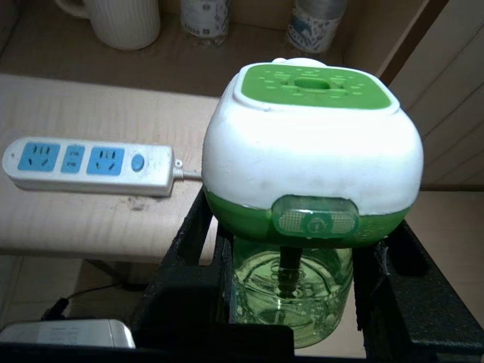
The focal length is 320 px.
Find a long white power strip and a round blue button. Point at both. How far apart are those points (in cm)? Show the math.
Long white power strip: pixel (56, 164), depth ≈ 33.6 cm
Round blue button: pixel (136, 160), depth ≈ 34.7 cm
Difference in the image plane ≈ 8.1 cm
Depth difference = 34.7 - 33.6 = 1.1 cm
Distance = √(difference in the image plane² + depth difference²) = √(8.1² + 1.1²) = 8.2 cm
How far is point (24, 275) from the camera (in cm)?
99.2
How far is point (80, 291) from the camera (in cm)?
98.5
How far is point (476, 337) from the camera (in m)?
0.07
